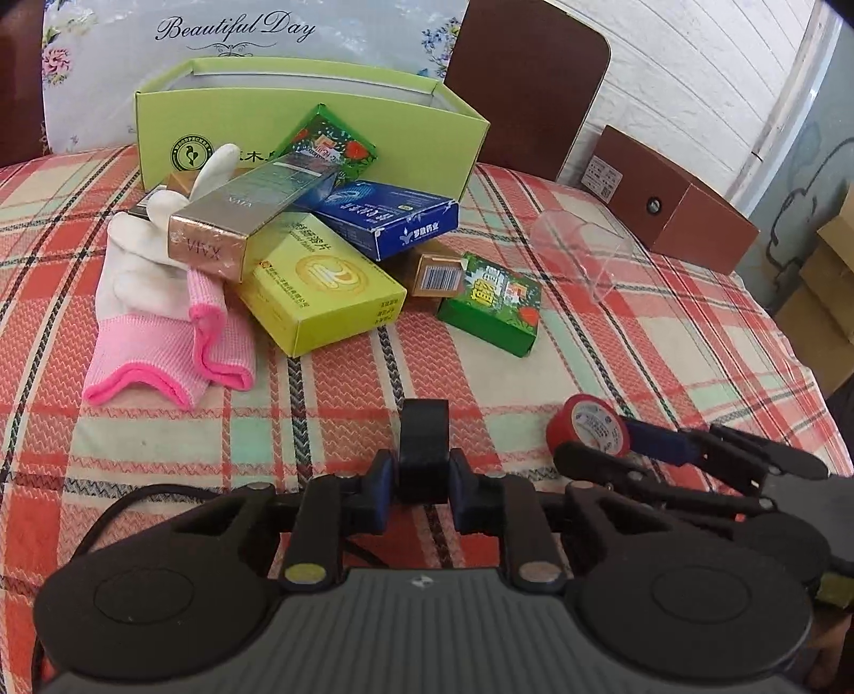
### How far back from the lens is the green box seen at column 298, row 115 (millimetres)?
around 235 millimetres

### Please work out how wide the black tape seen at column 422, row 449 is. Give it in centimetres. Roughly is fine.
around 2 centimetres

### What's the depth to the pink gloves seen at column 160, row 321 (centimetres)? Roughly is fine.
around 16 centimetres

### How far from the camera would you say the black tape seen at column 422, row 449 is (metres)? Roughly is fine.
around 0.14 metres

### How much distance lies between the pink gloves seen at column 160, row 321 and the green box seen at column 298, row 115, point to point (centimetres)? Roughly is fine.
around 18 centimetres

